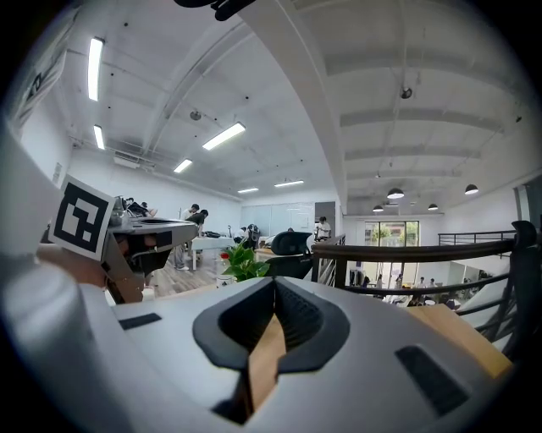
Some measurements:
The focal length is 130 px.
Does the camera see pixel <295, 266> from a shorter distance than pixel <378, 260>? Yes or no?
No.
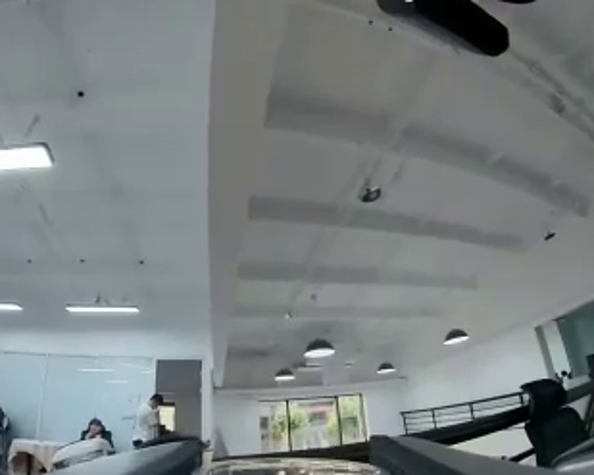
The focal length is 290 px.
Does the camera see pixel <58, 289> from a shorter distance than pixel <202, 93>? Yes or no?
No.
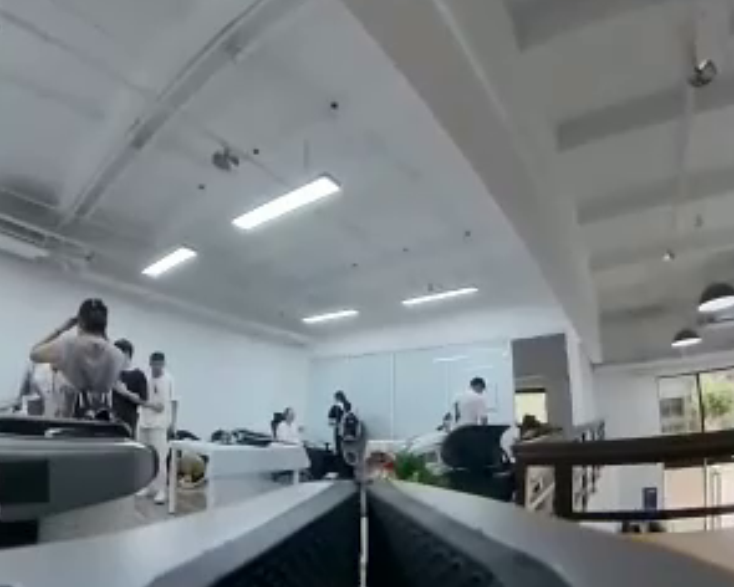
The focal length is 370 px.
Does the camera see pixel <707, 227> from a shorter distance than pixel <608, 396>? Yes or no?
Yes.
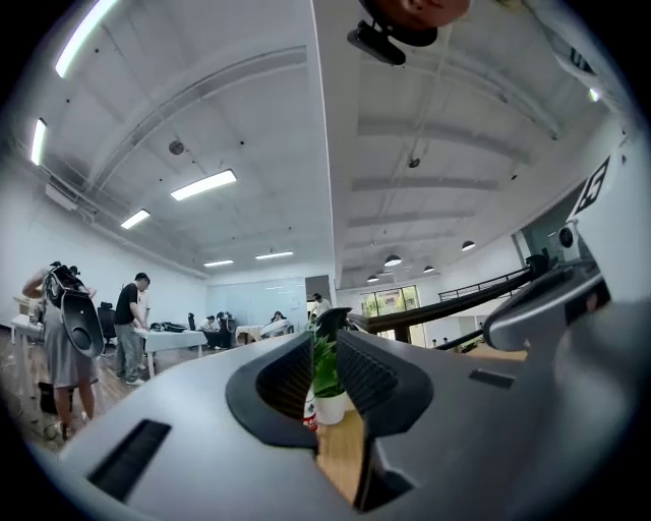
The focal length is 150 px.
Does the camera see pixel <425, 225> from a shorter distance than pixel <433, 266>? Yes or no?
Yes.
